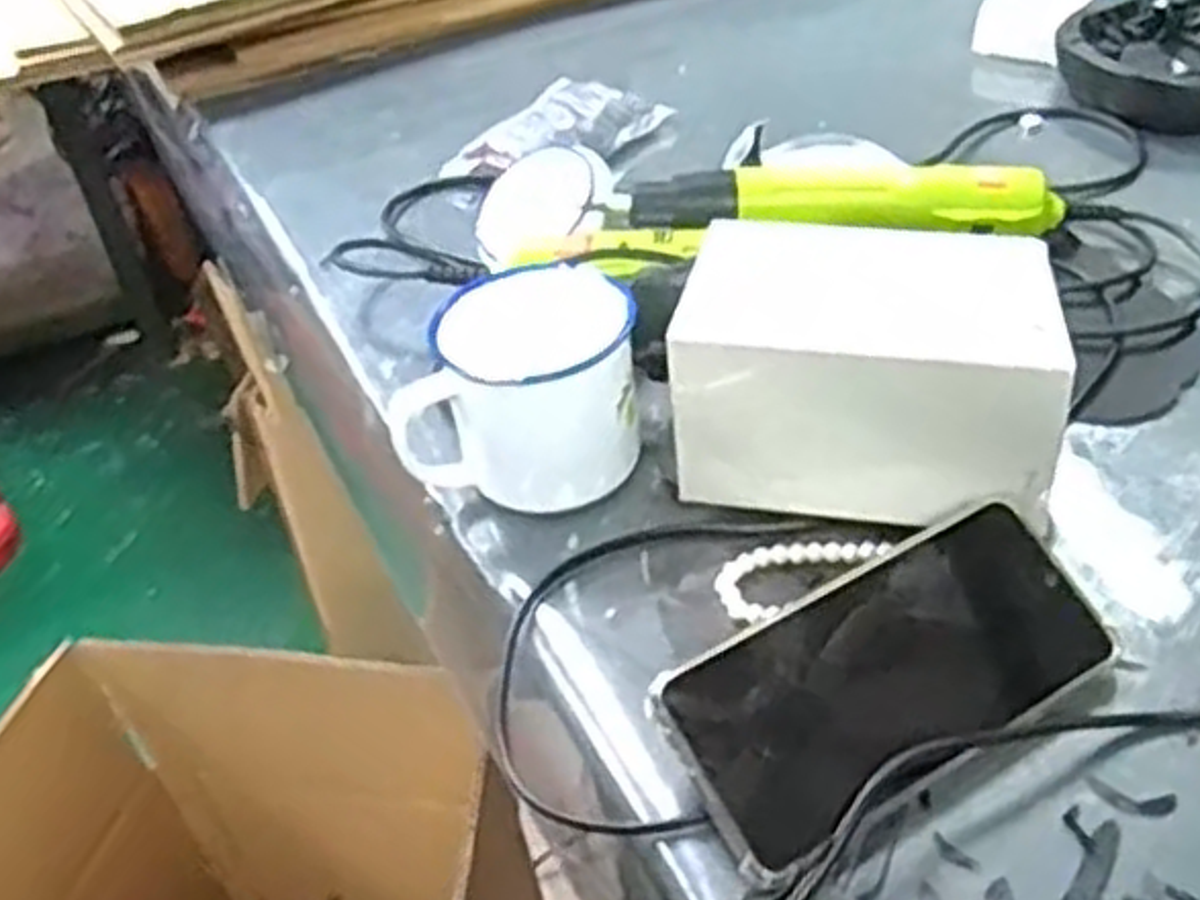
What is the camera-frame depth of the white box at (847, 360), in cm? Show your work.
Opposite edges: (668, 378), (1076, 378)
True size across the line of sight ≈ 17.6 cm
Size in pixels = 1076 - 668 = 408 px
Focal length ≈ 1270 px
Depth = focal length · true size / size in pixels = 1270 · 17.6 / 408 = 54.8 cm
